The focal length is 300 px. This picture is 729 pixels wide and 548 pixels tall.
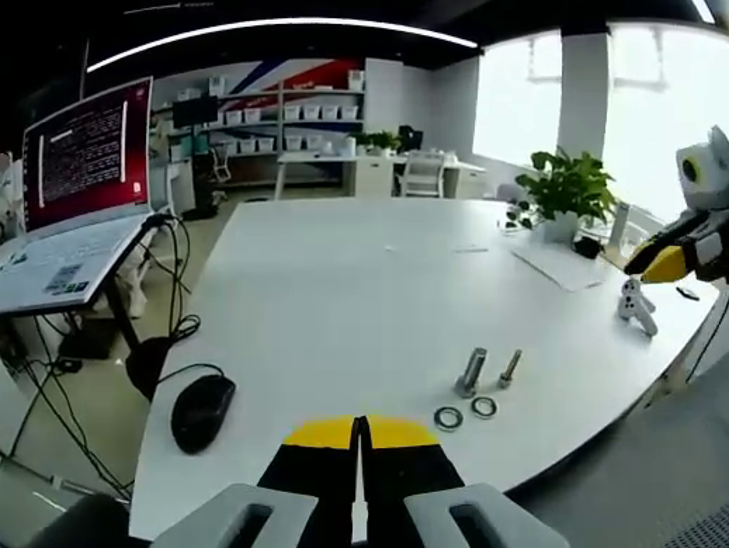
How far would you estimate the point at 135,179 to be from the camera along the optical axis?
0.387m

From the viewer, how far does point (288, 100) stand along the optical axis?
466.9cm

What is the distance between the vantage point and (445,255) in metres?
0.758

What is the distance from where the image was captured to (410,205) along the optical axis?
119.9 centimetres

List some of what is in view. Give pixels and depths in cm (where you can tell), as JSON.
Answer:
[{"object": "smaller bolt", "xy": [510, 367], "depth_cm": 34.5}, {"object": "red screen", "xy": [90, 149]}, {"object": "potted plant", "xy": [569, 184], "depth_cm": 85.6}, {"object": "white table", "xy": [337, 280], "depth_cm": 60.7}, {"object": "black mouse", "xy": [200, 411], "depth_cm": 26.8}, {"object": "threaded stud", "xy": [474, 370], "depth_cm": 33.2}]

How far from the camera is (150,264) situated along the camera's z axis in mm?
2321

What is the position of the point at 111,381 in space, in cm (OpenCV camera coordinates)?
(-143.0, 59.6, 114.4)

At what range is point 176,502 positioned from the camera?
18.6 centimetres

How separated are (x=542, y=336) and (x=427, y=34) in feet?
16.229

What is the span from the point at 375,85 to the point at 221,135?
3.018 m

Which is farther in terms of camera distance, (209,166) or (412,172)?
(209,166)

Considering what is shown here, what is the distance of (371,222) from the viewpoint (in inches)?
37.80

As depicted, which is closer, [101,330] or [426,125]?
[101,330]

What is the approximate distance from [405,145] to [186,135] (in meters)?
3.287

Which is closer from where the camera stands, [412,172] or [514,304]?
[514,304]

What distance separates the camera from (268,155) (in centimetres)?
489.7

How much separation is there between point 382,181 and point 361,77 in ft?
9.831

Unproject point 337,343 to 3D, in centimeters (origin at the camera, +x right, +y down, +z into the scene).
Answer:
(-3.9, 10.3, 43.3)
